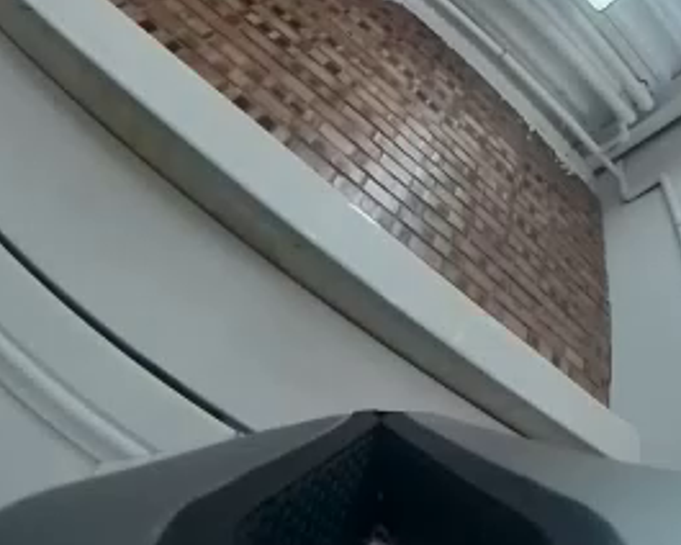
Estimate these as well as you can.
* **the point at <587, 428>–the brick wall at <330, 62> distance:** 47 inches
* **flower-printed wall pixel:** not in view
